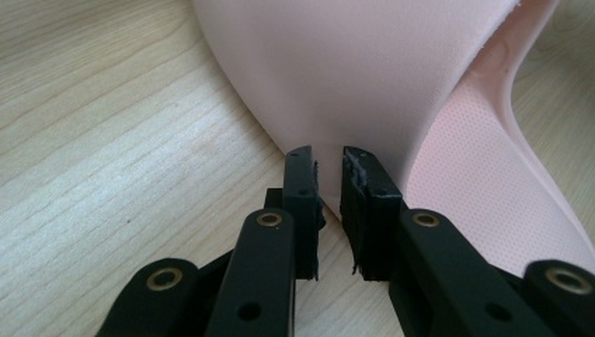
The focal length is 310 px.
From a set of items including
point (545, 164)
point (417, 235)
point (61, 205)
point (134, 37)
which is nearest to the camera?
point (417, 235)

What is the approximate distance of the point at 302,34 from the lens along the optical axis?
0.276 ft

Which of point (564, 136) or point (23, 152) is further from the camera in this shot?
point (564, 136)

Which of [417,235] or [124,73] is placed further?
[124,73]

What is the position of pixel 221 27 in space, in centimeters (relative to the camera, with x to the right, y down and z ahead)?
(-2.6, -4.7, 10.2)

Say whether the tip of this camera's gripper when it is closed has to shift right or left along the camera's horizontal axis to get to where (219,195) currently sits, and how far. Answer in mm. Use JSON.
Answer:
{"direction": "left", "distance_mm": 41}

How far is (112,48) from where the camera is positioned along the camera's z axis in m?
0.12

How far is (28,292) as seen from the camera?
0.323 feet

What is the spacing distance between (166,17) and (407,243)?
0.442 feet

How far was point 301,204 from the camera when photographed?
0.246 feet

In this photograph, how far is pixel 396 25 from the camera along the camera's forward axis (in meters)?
0.07

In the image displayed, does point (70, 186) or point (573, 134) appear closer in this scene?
point (70, 186)

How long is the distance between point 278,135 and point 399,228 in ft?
0.20

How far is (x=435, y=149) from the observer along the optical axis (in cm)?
15.0

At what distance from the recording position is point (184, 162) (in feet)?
0.40

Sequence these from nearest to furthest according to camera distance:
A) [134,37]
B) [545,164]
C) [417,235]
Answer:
[417,235] < [134,37] < [545,164]

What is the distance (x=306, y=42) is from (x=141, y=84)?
0.08m

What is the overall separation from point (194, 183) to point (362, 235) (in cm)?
7.4

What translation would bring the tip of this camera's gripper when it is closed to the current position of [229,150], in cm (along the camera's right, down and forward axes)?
(-3.8, -1.5, 1.5)

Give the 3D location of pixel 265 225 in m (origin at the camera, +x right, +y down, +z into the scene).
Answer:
(-0.007, 0.013, 0.069)

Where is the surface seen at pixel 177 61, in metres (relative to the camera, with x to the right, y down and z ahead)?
(-0.052, -0.046, 0.131)

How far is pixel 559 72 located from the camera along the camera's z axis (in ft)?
0.68

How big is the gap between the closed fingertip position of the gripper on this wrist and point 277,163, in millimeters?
29

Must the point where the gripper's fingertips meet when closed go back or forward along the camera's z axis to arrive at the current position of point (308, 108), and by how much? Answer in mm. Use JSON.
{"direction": "back", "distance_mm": 19}

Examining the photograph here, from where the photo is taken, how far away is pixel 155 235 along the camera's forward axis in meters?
0.11

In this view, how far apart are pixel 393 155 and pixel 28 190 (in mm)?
122

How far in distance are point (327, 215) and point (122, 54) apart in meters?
0.11
